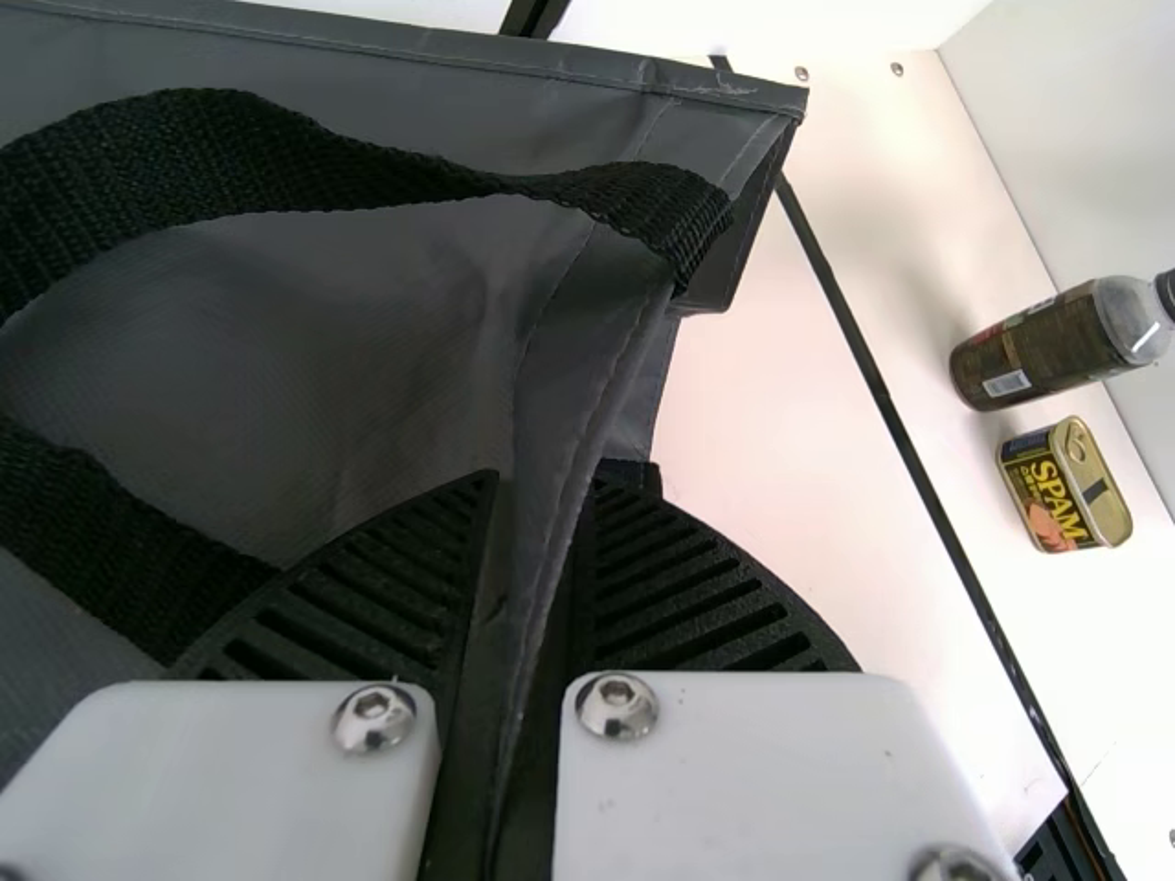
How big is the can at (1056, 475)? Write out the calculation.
True span ≈ 9.3 cm
Endpoints: (1035, 431), (1090, 545)
Span in the image = √((1090 - 1035)² + (545 - 431)²) = 127 px
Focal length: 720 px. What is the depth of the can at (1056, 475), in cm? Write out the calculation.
Depth = focal length × true span / span in the image = 720 × 9.3 / 127 = 52.7 cm
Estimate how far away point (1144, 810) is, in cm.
53.4
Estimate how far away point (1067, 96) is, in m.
0.636
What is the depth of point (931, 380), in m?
0.566
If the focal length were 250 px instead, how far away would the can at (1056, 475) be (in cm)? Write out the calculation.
Depth = focal length × true span / span in the image = 250 × 9.3 / 127 = 18.3 cm
